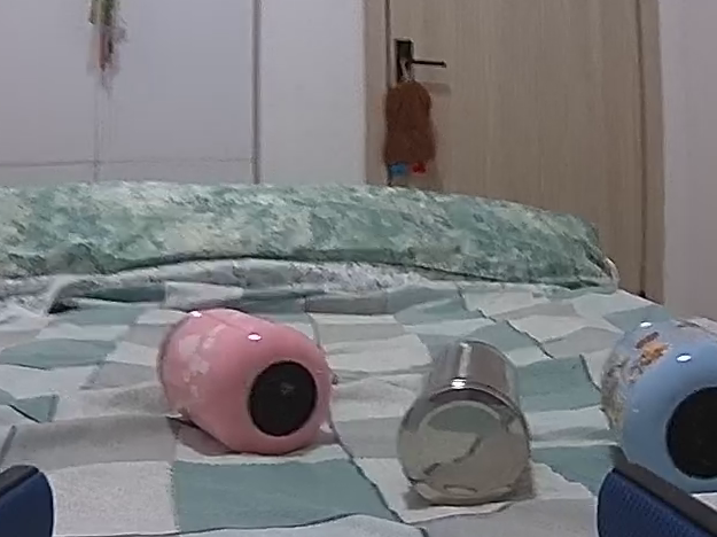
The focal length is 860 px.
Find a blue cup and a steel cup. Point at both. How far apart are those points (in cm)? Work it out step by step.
Blue cup: pixel (694, 417), depth ≈ 37.4 cm
Steel cup: pixel (465, 440), depth ≈ 39.9 cm
Gap across the image ≈ 10.8 cm
Depth gap = 39.9 - 37.4 = 2.5 cm
Straight-line distance = sqrt(gap across the image^2 + depth gap^2) = sqrt(10.8^2 + 2.5^2) = 11.1 cm
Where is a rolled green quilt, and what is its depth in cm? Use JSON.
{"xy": [57, 231], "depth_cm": 113.7}
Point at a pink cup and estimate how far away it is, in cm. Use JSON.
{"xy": [243, 380], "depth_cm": 48.9}
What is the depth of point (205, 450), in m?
0.494
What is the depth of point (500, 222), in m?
1.269
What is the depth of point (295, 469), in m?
0.457
